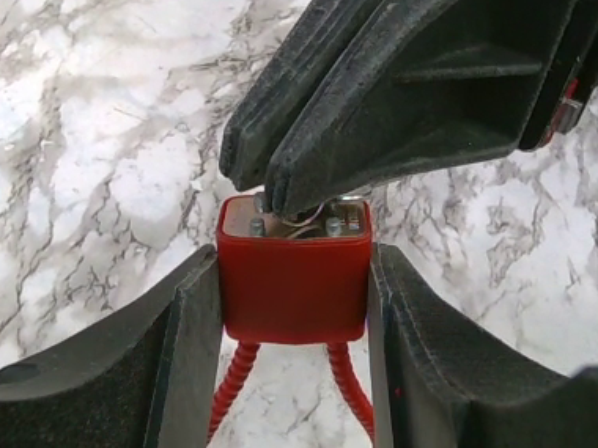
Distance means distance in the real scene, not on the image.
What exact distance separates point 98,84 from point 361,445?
27.0 cm

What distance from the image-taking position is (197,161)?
0.388m

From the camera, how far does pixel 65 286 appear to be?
1.078 ft

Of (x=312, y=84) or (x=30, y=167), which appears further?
(x=30, y=167)

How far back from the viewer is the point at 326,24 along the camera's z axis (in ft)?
0.397

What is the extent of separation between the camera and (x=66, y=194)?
354 millimetres

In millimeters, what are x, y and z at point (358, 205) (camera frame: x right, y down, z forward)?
(14, -4, 141)

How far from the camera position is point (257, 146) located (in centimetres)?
11.9

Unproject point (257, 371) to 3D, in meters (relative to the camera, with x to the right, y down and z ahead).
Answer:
(-0.022, 0.078, 0.333)

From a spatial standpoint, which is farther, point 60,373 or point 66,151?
point 66,151

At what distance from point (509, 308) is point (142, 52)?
0.298 meters

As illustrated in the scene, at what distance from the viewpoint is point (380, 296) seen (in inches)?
4.43

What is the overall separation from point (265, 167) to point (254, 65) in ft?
1.099

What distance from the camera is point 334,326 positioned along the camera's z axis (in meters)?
0.140

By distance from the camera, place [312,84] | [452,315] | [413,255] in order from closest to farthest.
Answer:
[452,315] → [312,84] → [413,255]

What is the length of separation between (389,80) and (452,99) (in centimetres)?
3.6

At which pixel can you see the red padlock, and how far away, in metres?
(291, 277), 0.135 metres

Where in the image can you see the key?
(307,216)

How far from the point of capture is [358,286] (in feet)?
0.447
